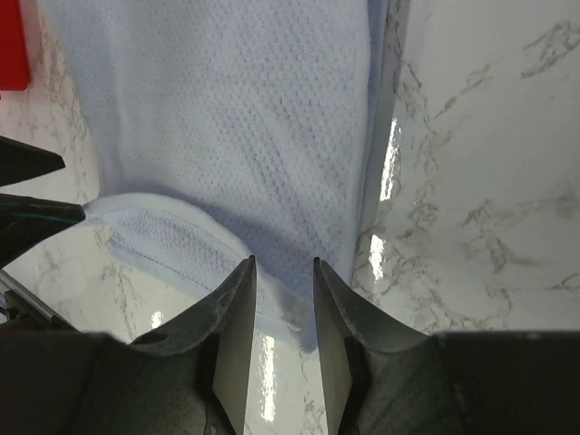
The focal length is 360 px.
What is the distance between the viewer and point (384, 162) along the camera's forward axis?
0.526 feet

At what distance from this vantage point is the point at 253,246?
205 millimetres

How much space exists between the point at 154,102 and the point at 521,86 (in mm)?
201

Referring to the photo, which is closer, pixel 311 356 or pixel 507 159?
pixel 507 159

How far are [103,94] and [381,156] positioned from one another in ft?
0.698

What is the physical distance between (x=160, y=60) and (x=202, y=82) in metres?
0.042

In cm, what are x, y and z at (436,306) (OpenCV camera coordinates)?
(6.5, 4.0, 16.1)

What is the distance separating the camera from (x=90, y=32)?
0.244 metres

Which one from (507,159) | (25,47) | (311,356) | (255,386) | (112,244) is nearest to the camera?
(507,159)

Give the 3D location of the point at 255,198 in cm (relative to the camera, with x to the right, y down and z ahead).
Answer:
(-1.9, -1.1, 19.7)

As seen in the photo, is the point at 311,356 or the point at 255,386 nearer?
the point at 311,356

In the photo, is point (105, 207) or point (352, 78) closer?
point (352, 78)

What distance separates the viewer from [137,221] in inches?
10.41

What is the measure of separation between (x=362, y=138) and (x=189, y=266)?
15.3 centimetres

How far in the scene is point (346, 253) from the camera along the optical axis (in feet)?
0.563

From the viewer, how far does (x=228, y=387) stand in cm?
8.2

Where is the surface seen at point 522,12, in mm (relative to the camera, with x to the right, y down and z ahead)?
(78, -69, 121)

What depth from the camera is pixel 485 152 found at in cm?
13.6

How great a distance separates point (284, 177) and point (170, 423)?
141mm

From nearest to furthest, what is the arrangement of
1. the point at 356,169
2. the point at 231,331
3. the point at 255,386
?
the point at 231,331, the point at 356,169, the point at 255,386

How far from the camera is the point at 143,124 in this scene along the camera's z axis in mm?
244

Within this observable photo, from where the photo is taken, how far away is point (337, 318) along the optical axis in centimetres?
8.7

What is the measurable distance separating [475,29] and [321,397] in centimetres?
20.1
